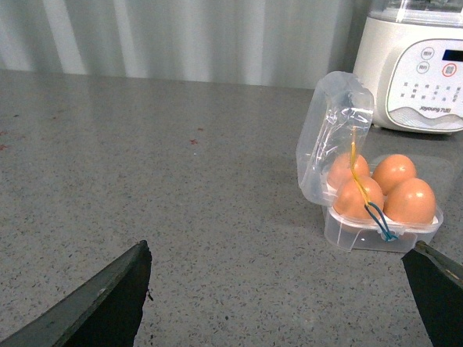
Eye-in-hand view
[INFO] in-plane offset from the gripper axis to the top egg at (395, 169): 12.9 cm right; 6.3 cm down.
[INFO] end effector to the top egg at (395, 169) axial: 18.4 cm.
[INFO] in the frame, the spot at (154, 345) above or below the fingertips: Below.
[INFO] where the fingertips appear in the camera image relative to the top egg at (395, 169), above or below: Below.
